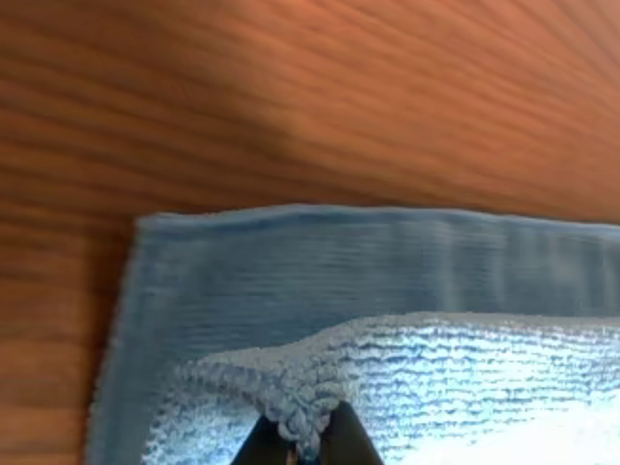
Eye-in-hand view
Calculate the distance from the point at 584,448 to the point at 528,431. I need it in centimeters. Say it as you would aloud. four centimetres
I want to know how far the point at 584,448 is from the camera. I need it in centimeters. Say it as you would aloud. nineteen centimetres
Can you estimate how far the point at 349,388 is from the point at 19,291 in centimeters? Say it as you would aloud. seven centimetres
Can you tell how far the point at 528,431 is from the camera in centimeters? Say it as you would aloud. seventeen centimetres
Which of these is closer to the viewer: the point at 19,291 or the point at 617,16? the point at 19,291
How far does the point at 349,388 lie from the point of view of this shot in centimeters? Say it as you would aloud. twelve centimetres
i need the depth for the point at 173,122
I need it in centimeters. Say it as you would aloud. fourteen centimetres
